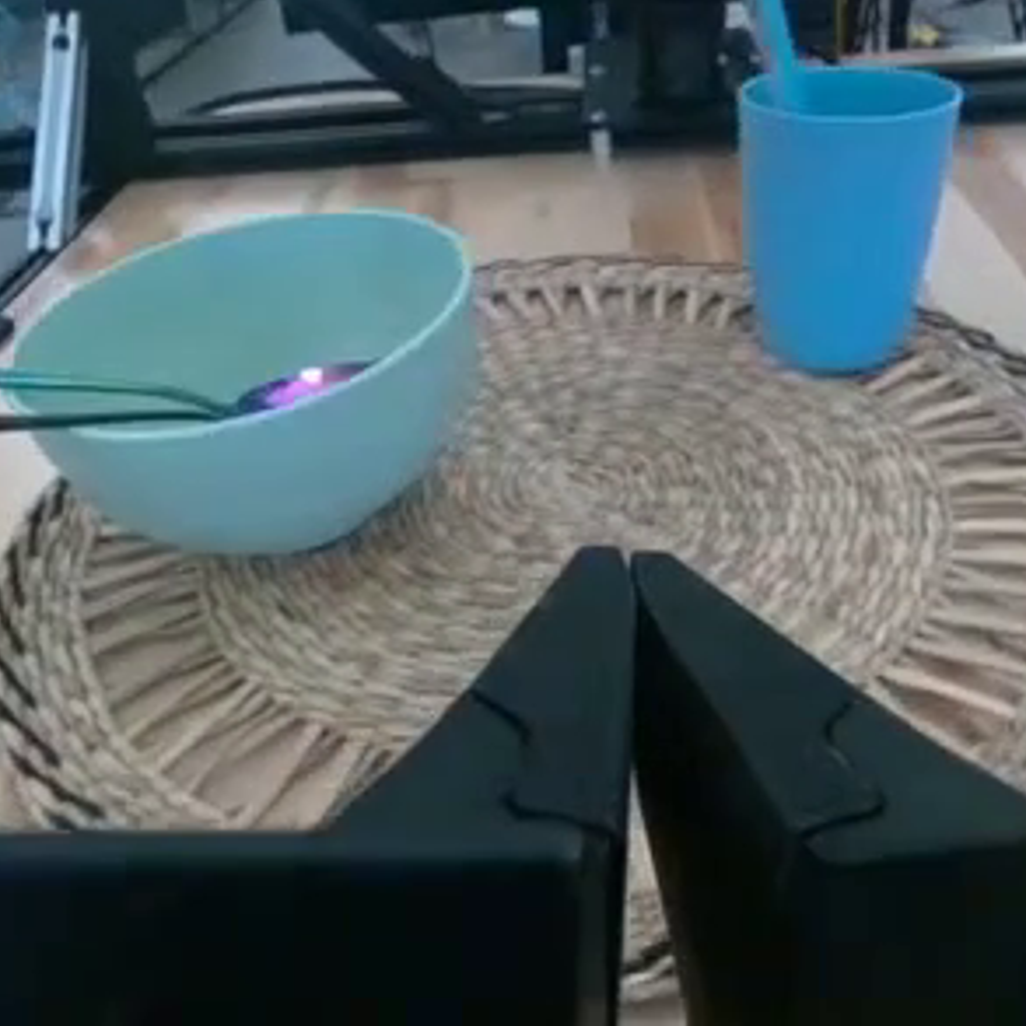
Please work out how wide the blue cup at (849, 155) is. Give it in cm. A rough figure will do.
7
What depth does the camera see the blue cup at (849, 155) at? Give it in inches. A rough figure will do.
15
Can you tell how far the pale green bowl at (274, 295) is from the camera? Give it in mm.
430
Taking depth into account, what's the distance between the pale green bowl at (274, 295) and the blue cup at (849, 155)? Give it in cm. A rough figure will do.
22
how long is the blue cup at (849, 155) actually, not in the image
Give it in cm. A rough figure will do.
12
